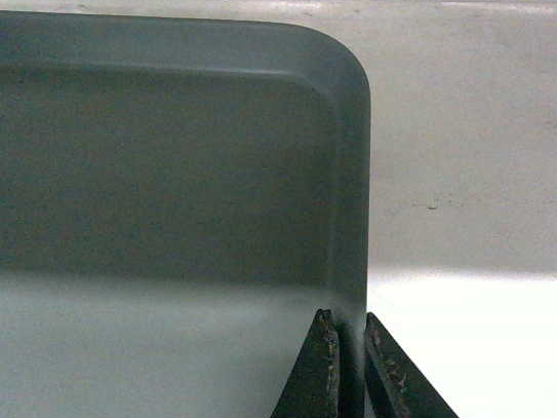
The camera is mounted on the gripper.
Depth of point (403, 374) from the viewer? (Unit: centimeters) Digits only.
7.4
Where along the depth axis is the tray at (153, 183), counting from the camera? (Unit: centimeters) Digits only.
14.2
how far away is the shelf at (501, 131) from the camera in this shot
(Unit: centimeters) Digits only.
22.7
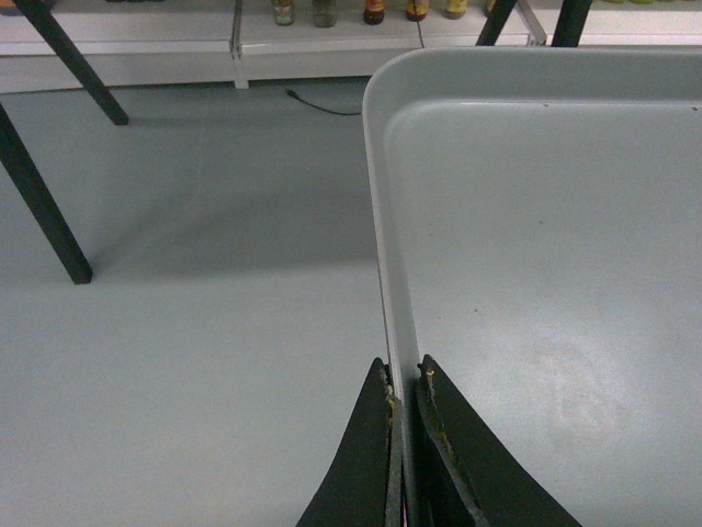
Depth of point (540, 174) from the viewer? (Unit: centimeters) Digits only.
13.4
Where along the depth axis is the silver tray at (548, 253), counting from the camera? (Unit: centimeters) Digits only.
12.6
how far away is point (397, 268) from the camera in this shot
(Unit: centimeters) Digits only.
11.0
